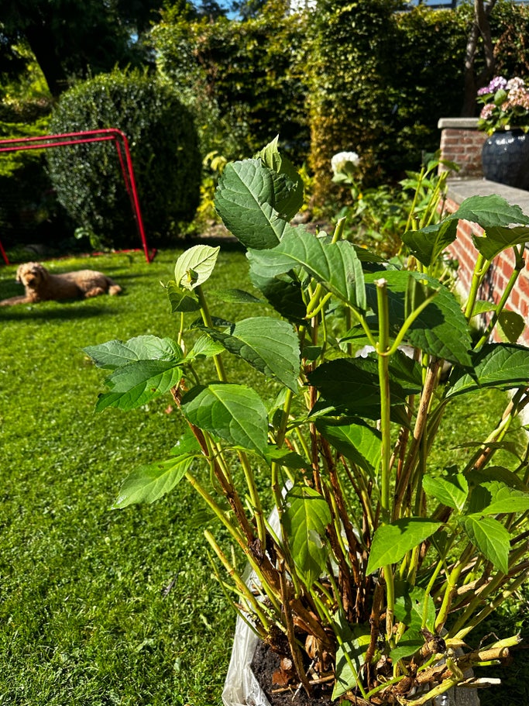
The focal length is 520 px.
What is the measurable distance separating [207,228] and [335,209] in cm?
239

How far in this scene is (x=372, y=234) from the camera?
398 cm

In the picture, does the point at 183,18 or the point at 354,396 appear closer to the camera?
the point at 354,396

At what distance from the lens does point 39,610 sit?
1778mm

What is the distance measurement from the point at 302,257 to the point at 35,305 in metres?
5.18

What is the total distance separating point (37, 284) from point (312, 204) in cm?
413

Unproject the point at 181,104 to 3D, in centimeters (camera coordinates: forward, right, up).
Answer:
(697, -110, 330)

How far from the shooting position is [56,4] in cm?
1155

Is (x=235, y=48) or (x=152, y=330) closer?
(x=152, y=330)

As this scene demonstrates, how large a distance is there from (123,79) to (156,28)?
108 inches

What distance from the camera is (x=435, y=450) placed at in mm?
2334

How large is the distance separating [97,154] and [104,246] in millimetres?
1361

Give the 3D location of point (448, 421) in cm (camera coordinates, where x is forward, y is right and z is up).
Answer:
(260, 92, -34)

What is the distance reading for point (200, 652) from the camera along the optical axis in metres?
1.59

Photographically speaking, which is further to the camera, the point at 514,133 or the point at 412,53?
the point at 412,53

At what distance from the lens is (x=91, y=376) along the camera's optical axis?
11.7 feet

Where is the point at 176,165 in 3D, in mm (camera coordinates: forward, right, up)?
(7021, -1174, 2514)

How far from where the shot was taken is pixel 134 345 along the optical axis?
699mm

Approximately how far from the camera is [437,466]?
219cm

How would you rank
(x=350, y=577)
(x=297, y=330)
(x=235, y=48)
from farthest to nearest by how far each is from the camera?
1. (x=235, y=48)
2. (x=350, y=577)
3. (x=297, y=330)

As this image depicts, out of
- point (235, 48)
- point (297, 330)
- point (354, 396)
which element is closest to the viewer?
point (354, 396)

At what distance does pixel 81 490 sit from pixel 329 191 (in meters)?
5.94

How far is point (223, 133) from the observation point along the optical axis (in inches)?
339
